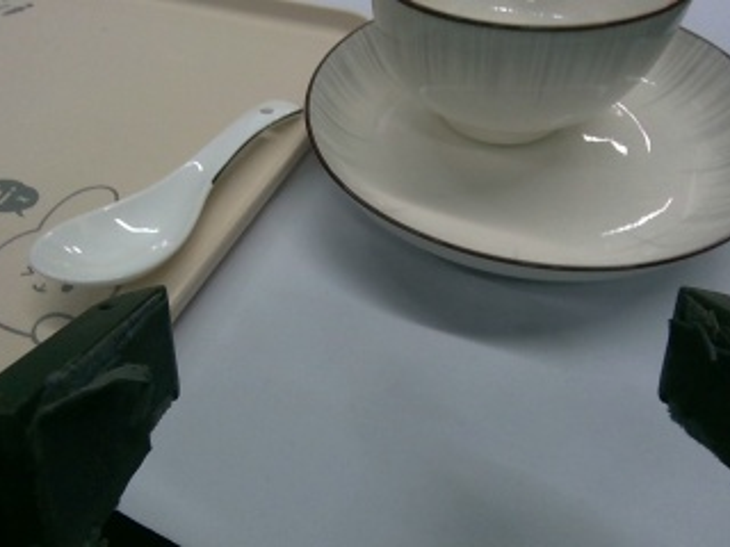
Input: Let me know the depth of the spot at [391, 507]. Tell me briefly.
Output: Estimated at 5.4 in.
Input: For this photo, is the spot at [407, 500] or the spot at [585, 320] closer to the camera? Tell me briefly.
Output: Pretty sure it's the spot at [407, 500].
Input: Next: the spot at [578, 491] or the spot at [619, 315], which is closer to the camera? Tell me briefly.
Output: The spot at [578, 491].
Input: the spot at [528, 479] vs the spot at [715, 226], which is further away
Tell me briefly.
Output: I think the spot at [715, 226].
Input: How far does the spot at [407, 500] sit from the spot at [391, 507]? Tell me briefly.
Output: Roughly 0.2 in in a straight line.
